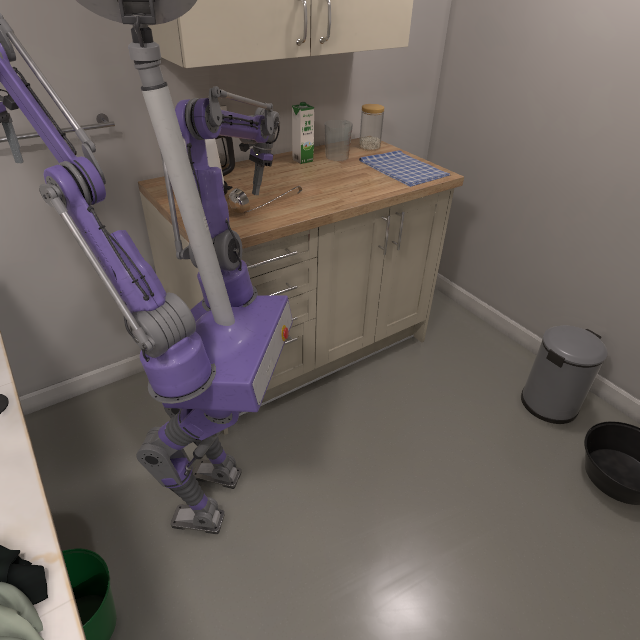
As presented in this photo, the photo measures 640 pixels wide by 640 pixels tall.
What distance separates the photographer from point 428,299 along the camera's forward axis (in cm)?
244.6

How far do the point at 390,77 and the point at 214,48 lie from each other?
1099 mm

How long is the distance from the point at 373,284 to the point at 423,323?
53.8 centimetres

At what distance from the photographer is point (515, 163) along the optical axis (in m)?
2.319

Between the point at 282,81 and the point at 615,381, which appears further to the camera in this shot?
the point at 615,381

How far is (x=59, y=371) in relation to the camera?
7.099 feet

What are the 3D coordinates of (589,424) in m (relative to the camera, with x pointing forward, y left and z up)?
(2.202, -1.187, -0.460)

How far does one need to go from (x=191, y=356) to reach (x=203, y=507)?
2.604 ft

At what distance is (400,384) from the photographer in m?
2.371

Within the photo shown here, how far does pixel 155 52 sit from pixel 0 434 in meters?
0.856

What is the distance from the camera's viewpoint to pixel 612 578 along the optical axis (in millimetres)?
1666

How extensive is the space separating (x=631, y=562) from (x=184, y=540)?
153.9 cm

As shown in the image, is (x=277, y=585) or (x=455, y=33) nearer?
(x=277, y=585)

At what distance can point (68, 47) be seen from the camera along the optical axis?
1.588 m

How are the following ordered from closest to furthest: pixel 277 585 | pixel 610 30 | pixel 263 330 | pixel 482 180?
pixel 263 330 → pixel 277 585 → pixel 610 30 → pixel 482 180

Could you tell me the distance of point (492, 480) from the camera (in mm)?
1959

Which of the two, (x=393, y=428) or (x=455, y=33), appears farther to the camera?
(x=455, y=33)

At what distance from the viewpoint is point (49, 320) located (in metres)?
2.019

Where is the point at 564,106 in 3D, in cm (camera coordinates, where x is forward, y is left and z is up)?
(204.6, -100.1, 87.4)

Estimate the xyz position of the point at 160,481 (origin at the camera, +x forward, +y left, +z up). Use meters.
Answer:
(1.592, 0.508, -0.514)

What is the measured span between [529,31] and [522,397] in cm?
156.5

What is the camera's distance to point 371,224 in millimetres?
1958

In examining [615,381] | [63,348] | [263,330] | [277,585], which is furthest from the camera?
[615,381]
